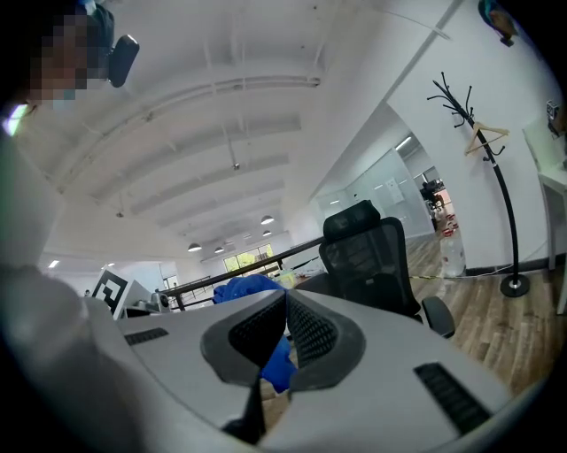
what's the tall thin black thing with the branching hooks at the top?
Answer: it's a standing coat rack.
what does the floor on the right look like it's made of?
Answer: wood planks or wood-look flooring
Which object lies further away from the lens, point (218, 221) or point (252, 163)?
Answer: Point (218, 221) is the more distant one.
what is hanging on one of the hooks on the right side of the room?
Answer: a light brown clothes hanger is hanging on the black coat rack.
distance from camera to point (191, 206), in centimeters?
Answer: It's about 416 cm away.
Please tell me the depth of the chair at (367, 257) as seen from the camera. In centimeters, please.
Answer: That's 70 cm.
